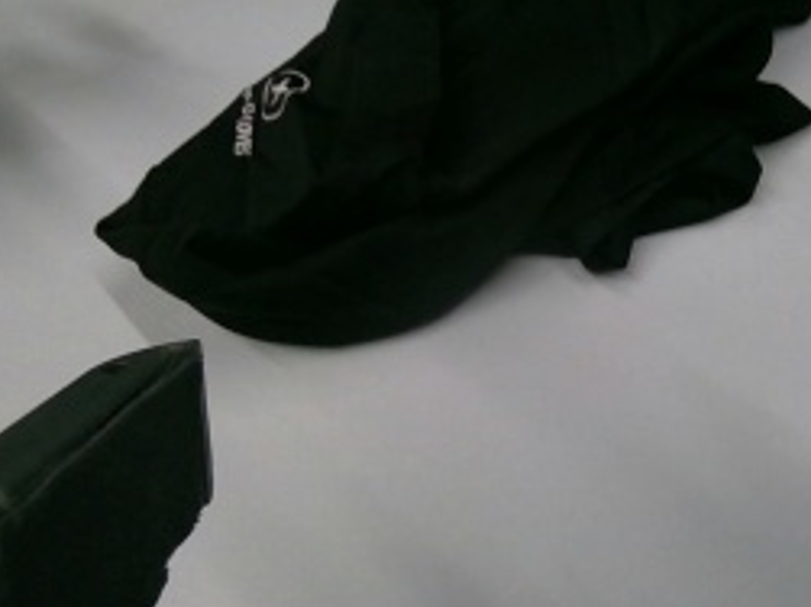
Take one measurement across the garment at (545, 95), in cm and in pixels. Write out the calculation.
True size ≈ 29.8 cm
Edges: (94, 228), (810, 18)
Apparent size = √((810 − 94)² + (228 − 18)²) = 746 px
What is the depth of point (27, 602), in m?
0.056
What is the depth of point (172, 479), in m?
0.078
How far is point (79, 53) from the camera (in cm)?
36.0
